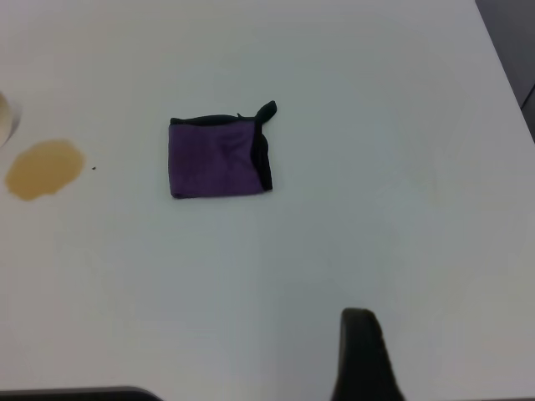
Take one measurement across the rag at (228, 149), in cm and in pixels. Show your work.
Physical size ≈ 11.4 cm
Endpoints: (168, 154), (268, 147)
Apparent size = √((268 − 168)² + (154 − 147)²) = 100 px
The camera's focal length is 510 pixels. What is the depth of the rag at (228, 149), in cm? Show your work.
Depth = focal length × physical size / apparent size = 510 × 11.4 / 100 = 58.1 cm
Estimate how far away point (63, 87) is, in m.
0.65
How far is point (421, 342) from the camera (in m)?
0.47
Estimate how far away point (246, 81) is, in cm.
65.1
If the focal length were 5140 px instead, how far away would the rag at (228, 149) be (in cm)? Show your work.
Depth = focal length × physical size / apparent size = 5140 × 11.4 / 100 = 586.0 cm
